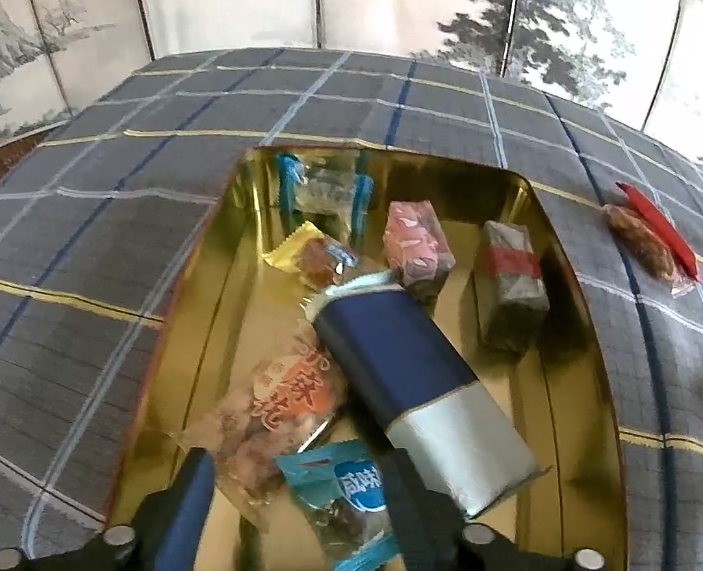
The scene depth at the long navy-and-silver wrapped bar near (420, 395) is 0.145 metres.
The estimated depth of the small blue plastic snack packet near (342, 508) from the camera is 0.116 metres.
The real-world distance between the spot at pixel (590, 160) and the small blue plastic snack packet near (342, 508) is approximately 0.432 metres.
The segment joining the spot at pixel (616, 504) and the long navy-and-silver wrapped bar near (420, 395) has a length of 0.087 metres.
Between the spot at pixel (590, 160) and the gold-lined red toffee tin near (586, 330), the one that lies farther from the camera is the spot at pixel (590, 160).
As for the spot at pixel (337, 325) and the spot at pixel (437, 525), the farther away is the spot at pixel (337, 325).
Seen from the camera, the spot at pixel (196, 477) lies at a depth of 0.086 metres.
